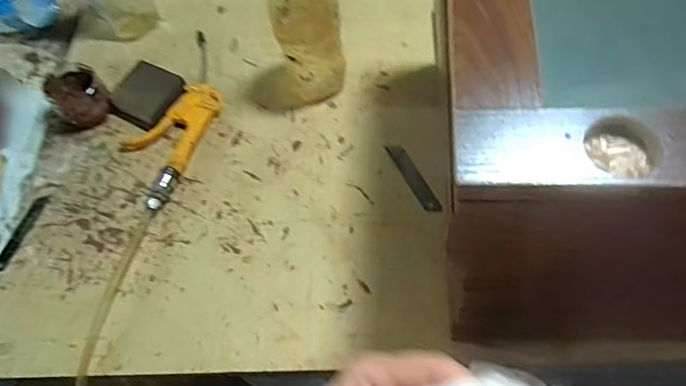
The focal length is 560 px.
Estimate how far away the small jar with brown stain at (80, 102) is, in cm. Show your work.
Edge pixels: (69, 70), (87, 130)
Real size ~ 7.5 cm
Size in pixels = sqrt((87 - 69)**2 + (130 - 70)**2) = 63 px
Depth = focal length * real size / size in pixels = 560 * 7.5 / 63 = 66.7 cm
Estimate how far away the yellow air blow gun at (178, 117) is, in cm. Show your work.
Edge pixels: (200, 31), (153, 216)
Real size ~ 22.5 cm
Size in pixels = sqrt((200 - 153)**2 + (216 - 31)**2) = 191 px
Depth = focal length * real size / size in pixels = 560 * 22.5 / 191 = 66.0 cm
